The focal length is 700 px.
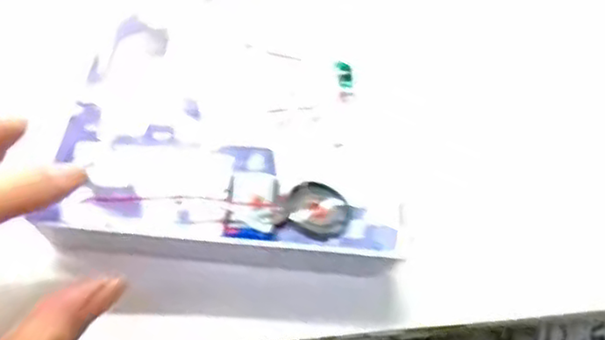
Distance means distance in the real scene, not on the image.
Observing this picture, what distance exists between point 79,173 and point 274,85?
9.9cm

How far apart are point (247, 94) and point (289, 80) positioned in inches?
0.74

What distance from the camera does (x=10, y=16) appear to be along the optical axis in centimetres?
31.6

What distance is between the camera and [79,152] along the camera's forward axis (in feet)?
0.892

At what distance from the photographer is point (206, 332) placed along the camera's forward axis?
27.4 cm

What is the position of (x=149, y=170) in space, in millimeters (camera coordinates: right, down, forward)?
(-59, 0, 271)

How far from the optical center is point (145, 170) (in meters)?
0.271

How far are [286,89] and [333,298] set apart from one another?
0.087 m

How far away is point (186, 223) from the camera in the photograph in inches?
10.35

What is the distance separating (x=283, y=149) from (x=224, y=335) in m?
0.076

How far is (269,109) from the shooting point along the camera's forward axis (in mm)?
287

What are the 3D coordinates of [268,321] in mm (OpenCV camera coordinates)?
(-13, 59, 279)

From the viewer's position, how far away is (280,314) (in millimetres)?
282

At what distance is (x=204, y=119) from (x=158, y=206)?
0.042m

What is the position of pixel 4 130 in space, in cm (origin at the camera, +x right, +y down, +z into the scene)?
(-9.6, -1.3, 22.6)

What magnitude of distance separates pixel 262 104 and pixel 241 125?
0.013 metres

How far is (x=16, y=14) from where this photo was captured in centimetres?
31.7

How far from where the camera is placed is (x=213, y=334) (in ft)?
0.900
